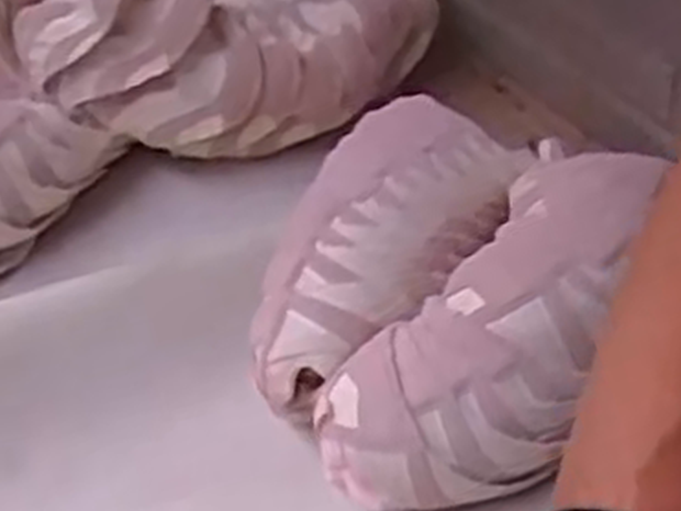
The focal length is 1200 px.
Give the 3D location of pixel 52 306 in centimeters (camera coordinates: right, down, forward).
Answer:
(-23.1, 4.1, 99.3)

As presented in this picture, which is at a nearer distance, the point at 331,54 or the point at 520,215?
the point at 520,215

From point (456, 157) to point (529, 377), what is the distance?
0.230 metres

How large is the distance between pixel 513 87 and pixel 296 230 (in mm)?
477

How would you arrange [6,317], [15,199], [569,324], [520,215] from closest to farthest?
[569,324] → [520,215] → [6,317] → [15,199]

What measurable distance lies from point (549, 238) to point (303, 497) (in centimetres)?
26.9

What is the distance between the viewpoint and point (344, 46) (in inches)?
47.48

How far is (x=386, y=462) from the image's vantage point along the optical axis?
79.6 cm

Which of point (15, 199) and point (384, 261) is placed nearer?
point (384, 261)

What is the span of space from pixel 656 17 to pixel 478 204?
0.836 feet

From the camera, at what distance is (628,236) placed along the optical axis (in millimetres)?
838

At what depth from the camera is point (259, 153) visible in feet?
4.001

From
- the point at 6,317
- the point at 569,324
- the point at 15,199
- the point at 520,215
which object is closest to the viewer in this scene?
the point at 569,324

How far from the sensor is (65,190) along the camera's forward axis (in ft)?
3.748

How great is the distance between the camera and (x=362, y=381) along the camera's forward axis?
32.51 inches

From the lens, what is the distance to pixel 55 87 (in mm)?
1206

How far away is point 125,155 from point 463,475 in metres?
0.554

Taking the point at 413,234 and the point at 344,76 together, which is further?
the point at 344,76

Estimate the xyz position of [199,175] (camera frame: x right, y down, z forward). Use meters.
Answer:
(-0.140, -0.079, 1.218)

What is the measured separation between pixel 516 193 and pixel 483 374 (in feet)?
0.603

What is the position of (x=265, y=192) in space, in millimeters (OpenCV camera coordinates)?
(-74, -63, 1214)

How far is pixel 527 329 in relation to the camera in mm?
795

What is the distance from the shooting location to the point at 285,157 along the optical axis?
4.013 ft
